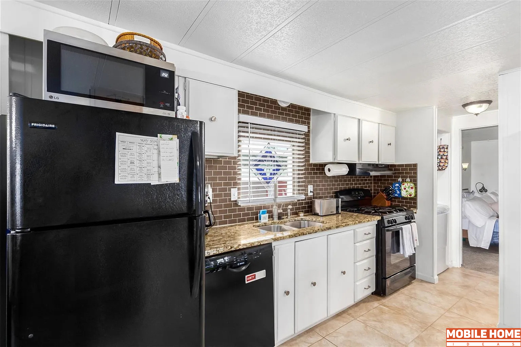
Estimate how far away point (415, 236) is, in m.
3.467
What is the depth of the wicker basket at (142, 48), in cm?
140.9
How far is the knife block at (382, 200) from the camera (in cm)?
386.1
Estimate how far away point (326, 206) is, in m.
3.189
